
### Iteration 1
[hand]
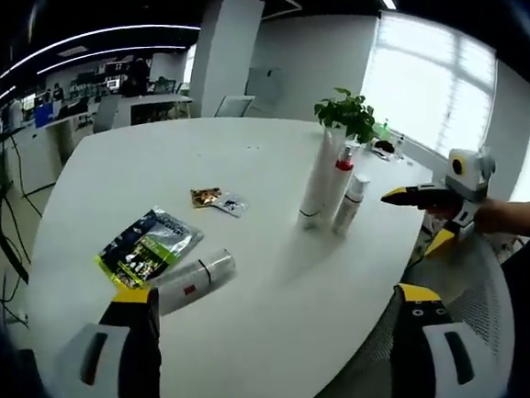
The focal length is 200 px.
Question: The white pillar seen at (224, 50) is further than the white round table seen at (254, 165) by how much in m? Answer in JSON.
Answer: {"result_m": 1.63}

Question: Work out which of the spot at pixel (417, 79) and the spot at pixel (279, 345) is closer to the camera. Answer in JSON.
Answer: {"result": "spot at pixel (279, 345)"}


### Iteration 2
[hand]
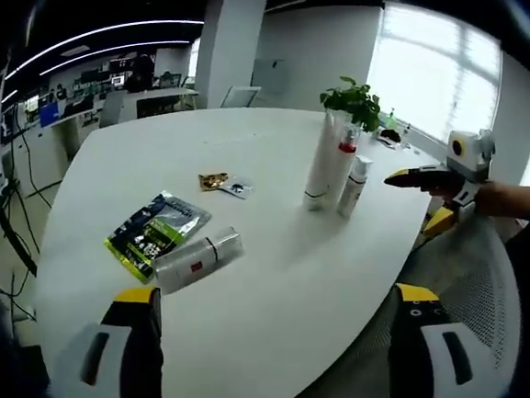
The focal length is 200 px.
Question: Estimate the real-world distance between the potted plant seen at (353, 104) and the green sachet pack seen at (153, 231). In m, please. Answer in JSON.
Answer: {"result_m": 1.03}

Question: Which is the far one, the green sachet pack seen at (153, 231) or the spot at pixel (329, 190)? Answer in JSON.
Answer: {"result": "spot at pixel (329, 190)"}

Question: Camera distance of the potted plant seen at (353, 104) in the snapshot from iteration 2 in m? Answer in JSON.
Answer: {"result_m": 0.86}

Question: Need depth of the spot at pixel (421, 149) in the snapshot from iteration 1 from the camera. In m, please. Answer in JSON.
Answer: {"result_m": 1.72}

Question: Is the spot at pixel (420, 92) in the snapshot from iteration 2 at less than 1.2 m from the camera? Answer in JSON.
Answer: {"result": false}

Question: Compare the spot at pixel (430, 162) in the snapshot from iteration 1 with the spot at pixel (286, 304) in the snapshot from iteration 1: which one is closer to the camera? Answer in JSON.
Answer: {"result": "spot at pixel (286, 304) in the snapshot from iteration 1"}

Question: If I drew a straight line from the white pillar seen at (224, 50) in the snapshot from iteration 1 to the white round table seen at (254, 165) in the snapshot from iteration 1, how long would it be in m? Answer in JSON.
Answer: {"result_m": 2.71}

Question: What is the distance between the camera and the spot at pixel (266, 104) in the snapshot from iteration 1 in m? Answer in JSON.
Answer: {"result_m": 3.34}

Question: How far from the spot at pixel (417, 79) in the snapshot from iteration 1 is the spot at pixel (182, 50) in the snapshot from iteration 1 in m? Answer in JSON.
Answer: {"result_m": 6.24}

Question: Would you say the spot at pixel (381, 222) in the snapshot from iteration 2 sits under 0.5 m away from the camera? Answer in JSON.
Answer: {"result": true}

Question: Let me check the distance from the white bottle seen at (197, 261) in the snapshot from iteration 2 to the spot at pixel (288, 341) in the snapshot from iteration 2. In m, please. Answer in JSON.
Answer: {"result_m": 0.14}

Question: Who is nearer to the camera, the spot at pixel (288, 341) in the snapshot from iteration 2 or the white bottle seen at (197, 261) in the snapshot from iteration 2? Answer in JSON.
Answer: {"result": "spot at pixel (288, 341) in the snapshot from iteration 2"}

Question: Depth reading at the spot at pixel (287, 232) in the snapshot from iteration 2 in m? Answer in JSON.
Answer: {"result_m": 0.31}

